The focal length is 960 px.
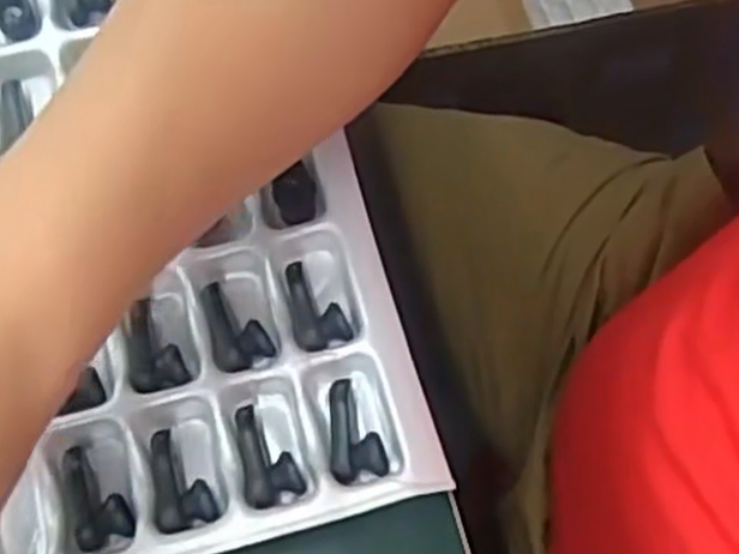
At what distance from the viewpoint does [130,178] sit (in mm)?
269

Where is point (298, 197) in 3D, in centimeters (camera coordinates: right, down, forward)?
(-2.7, -3.1, 37.0)

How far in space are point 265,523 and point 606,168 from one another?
0.38 meters

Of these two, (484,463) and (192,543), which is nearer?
(192,543)

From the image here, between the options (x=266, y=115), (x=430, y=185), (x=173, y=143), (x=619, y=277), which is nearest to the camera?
(x=173, y=143)

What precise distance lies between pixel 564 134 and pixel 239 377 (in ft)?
1.23

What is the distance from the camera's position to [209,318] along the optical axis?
0.35 meters

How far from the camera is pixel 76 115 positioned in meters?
0.27

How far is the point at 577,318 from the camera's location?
56.3 centimetres

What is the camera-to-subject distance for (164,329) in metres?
0.36

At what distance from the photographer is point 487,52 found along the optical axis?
2.107 feet

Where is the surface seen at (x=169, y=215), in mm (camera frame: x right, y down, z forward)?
(-59, -18, 286)

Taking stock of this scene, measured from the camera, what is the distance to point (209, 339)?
0.34 metres

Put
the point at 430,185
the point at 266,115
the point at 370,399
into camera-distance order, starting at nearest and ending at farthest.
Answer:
the point at 266,115
the point at 370,399
the point at 430,185

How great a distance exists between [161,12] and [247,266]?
0.11 m

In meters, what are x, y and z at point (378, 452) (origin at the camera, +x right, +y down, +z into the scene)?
(0.003, 0.060, 0.329)

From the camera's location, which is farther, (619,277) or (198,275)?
(619,277)

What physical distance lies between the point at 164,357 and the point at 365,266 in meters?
0.08

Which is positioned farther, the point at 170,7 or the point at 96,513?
the point at 96,513

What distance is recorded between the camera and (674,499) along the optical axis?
14.07 inches

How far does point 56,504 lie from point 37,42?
0.18 meters

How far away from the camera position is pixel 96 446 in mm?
340

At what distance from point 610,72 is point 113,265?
1.493ft
